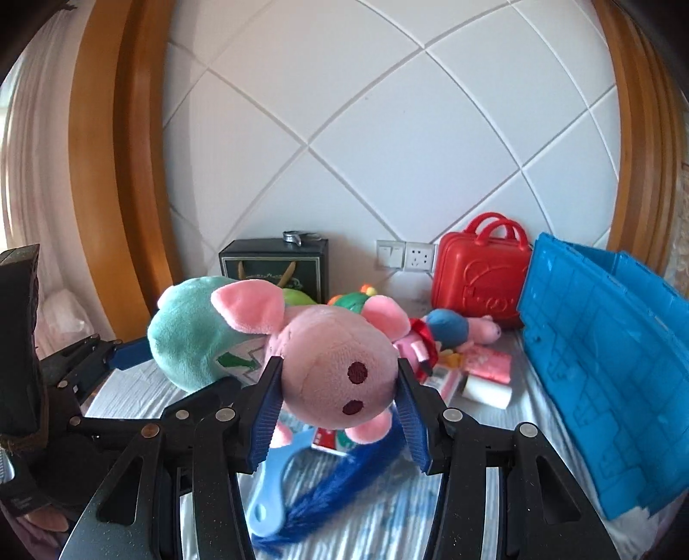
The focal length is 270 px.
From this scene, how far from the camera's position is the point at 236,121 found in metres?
0.558

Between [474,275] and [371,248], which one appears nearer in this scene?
[474,275]

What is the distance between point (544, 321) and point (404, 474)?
0.388 metres

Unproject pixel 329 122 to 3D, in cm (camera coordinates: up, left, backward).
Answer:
(42.3, 2.5, -55.7)

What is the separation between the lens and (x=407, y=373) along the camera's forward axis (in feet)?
0.339

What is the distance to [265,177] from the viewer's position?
24.98 inches

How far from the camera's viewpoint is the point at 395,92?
50.3cm

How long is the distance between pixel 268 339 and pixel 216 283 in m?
0.051

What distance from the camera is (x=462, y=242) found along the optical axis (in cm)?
54.7

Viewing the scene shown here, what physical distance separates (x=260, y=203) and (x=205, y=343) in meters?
0.623

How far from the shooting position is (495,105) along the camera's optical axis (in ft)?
1.558

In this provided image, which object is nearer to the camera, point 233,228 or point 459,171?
point 459,171

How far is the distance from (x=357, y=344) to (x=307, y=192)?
62.2cm

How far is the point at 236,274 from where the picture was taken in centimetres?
64.5

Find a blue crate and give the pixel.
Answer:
[603,366]

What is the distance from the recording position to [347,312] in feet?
0.405

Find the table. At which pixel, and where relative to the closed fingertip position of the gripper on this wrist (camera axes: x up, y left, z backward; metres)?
(388, 517), offset (-0.269, -0.066, -0.135)

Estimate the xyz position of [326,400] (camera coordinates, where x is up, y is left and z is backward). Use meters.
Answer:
(-0.042, 0.005, -0.100)

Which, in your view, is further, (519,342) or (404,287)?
(404,287)
